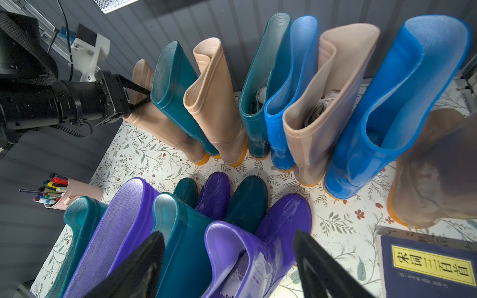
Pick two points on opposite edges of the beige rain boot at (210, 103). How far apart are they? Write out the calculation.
Physical size ~ 26.2 cm
Edge pixels: (195, 47), (227, 163)
Size in the image = sqrt((227 - 195)**2 + (163 - 47)**2) = 120 px
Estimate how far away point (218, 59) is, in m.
0.290
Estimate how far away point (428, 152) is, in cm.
27.4
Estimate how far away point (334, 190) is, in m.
0.323
